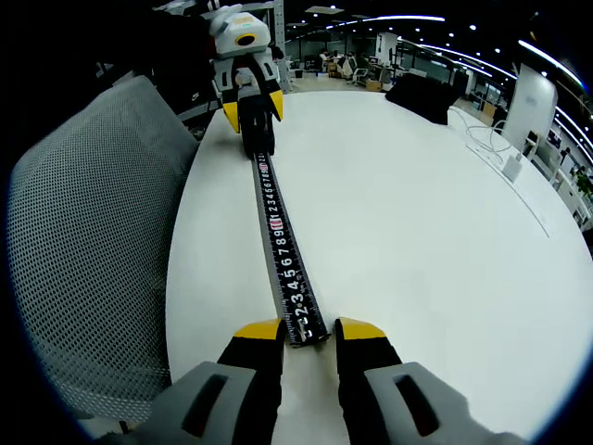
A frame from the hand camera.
- deeper object, the spot at column 156, row 158 vs the spot at column 395, row 288: spot at column 156, row 158
- the spot at column 184, row 154 vs the spot at column 287, row 384 nearer: spot at column 287, row 384
- viewer distance to the spot at column 250, row 188 (m): 0.224
- the spot at column 146, row 301 observed depth (m): 0.133
- camera-to-spot at column 434, row 326 distance (m): 0.115
